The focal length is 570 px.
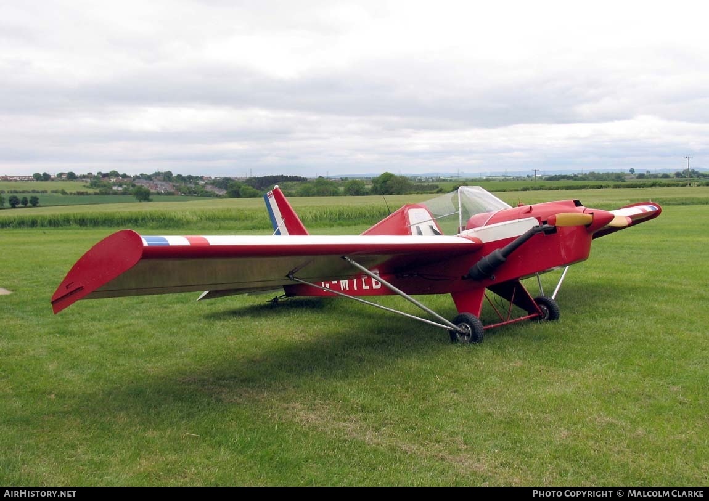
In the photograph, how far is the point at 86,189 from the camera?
62500 mm

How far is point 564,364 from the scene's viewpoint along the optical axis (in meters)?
5.77

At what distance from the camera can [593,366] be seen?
223 inches

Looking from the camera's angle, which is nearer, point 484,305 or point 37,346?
point 37,346

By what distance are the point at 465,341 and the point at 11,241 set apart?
76.4 ft

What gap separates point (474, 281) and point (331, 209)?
25.6 meters

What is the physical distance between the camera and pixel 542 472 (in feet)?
11.9

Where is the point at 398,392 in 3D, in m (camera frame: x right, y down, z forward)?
(0.40, 1.29, 5.14)

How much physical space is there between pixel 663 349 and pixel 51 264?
14613mm

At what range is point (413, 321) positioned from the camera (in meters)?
8.16

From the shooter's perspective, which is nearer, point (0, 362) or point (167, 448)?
point (167, 448)

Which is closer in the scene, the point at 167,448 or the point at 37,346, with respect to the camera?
the point at 167,448

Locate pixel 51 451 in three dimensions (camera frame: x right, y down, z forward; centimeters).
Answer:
(-220, 146, 411)

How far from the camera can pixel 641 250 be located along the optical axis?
49.3ft

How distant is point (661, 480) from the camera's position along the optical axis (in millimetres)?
3479

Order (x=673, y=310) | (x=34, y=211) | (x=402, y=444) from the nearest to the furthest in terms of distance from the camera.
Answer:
(x=402, y=444)
(x=673, y=310)
(x=34, y=211)

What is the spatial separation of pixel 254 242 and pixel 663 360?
14.0 ft

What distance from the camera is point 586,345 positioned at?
252 inches

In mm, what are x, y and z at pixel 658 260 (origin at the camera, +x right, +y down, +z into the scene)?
(7001, 227, 13055)

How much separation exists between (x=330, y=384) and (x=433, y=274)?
2401 millimetres

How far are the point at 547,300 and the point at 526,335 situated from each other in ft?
3.07

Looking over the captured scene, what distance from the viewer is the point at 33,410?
4949mm

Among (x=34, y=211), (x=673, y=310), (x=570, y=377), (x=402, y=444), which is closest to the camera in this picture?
(x=402, y=444)
